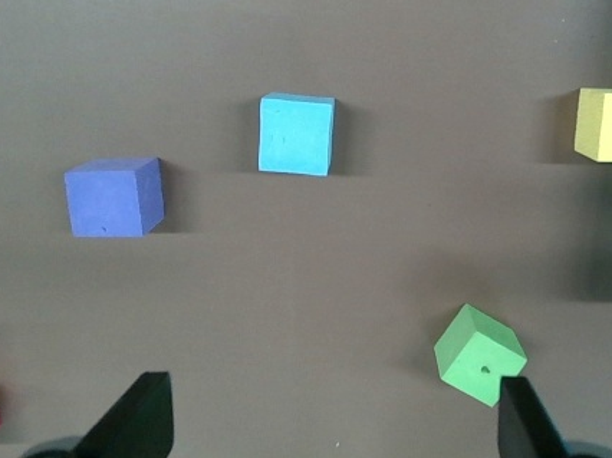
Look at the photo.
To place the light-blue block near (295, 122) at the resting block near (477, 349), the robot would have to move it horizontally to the right in the image.
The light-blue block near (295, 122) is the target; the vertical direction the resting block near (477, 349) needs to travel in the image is up.
